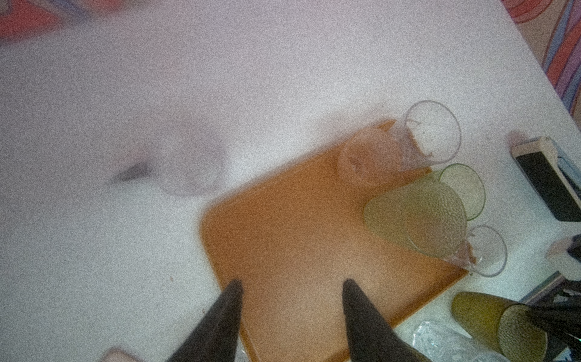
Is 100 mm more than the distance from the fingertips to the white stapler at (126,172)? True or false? False.
